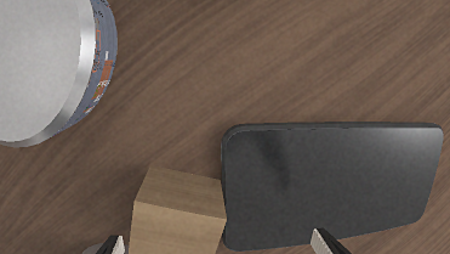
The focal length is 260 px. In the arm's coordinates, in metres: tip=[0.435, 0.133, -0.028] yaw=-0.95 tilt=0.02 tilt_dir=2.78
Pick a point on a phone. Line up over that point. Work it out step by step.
Phone: pixel (324, 179)
Going straight down, the gripper lands at: (216, 201)
Error right in the picture ≈ 0.058 m
Error up in the picture ≈ 0.015 m
Picture right, in the arm's axes = (cos(yaw), sin(yaw)) = (cos(-0.95), sin(-0.95)) = (0.582, -0.813)
Picture up, in the arm's axes = (-sin(yaw), cos(yaw)) = (0.813, 0.582)
Move = error right × picture right + error up × picture up = 0.058 × (0.582, -0.813) + 0.015 × (0.813, 0.582) = (0.046, -0.038) m
New position = tip + move = (0.435, 0.133) + (0.046, -0.038) = (0.481, 0.095) m
Length of the move = √(0.046² + (-0.038)²) = 0.060 m
Already lined up (within 0.02 m)? 0.060 ≥ 0.02, so no
